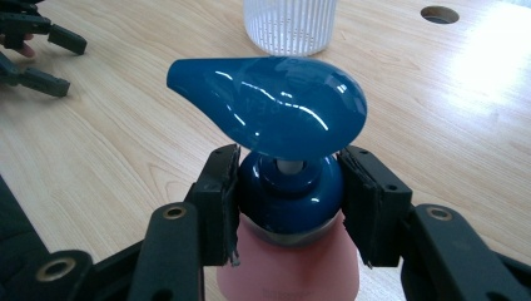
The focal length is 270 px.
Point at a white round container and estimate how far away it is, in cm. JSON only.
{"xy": [288, 24], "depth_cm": 29.6}
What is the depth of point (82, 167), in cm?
25.8
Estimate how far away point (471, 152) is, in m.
0.245
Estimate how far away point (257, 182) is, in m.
0.083
